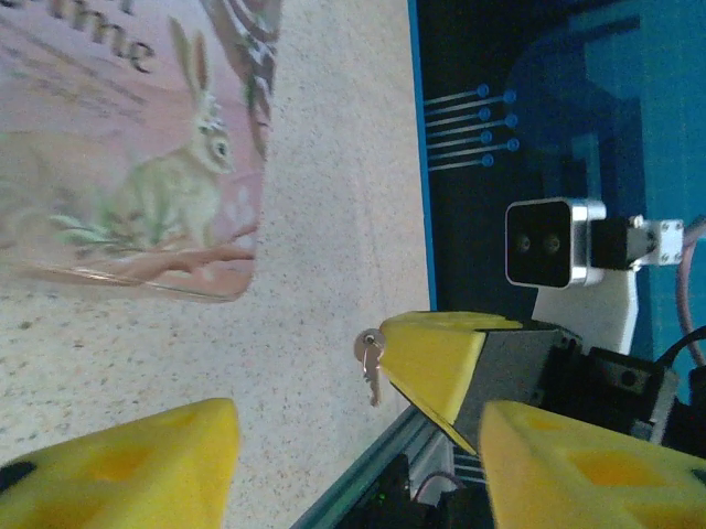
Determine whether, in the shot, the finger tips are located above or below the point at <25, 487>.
Above.
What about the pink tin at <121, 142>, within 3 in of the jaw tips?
No.
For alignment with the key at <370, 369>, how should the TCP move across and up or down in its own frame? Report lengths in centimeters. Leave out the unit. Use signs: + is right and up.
[0.4, -3.7]
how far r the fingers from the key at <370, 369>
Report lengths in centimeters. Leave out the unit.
7.0
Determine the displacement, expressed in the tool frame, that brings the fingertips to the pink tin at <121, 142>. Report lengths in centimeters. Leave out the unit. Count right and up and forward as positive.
[-7.3, 4.7, 6.4]
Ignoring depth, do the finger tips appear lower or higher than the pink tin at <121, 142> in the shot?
Lower.
